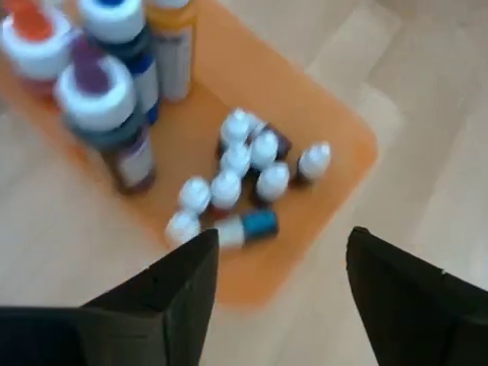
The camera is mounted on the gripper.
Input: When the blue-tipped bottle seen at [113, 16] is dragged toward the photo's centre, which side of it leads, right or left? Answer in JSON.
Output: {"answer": "right"}
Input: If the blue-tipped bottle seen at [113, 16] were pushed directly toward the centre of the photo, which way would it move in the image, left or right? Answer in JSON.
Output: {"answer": "right"}
